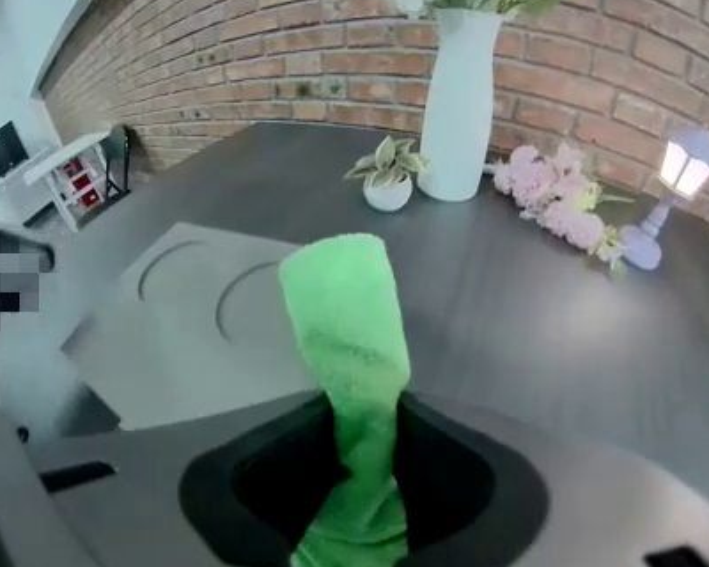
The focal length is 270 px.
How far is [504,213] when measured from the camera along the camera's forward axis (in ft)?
1.057

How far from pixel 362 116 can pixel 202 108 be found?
24.65 inches

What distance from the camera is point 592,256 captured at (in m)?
0.260

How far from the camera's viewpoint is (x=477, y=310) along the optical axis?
0.230 m

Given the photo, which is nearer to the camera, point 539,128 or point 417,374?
point 417,374

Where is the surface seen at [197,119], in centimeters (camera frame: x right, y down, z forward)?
(-58.5, -59.1, 80.4)

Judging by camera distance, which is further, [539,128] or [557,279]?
[539,128]

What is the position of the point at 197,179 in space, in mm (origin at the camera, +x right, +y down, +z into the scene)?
(-308, -197, 458)

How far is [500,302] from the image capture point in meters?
0.234

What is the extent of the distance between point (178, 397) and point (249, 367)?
5.0 centimetres

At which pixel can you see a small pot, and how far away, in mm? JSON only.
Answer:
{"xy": [389, 190], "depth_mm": 307}

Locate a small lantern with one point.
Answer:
(681, 170)

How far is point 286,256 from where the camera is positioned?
0.221 metres

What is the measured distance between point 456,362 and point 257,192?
371mm

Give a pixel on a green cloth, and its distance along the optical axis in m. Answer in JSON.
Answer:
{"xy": [348, 339], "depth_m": 0.104}

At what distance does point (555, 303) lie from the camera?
0.225 m

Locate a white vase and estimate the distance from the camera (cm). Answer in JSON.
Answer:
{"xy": [459, 135], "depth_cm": 28.1}

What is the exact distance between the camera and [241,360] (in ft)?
0.528

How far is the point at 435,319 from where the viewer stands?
0.228 m

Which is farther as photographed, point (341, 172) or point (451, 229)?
point (341, 172)

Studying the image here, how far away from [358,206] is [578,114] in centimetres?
44.8
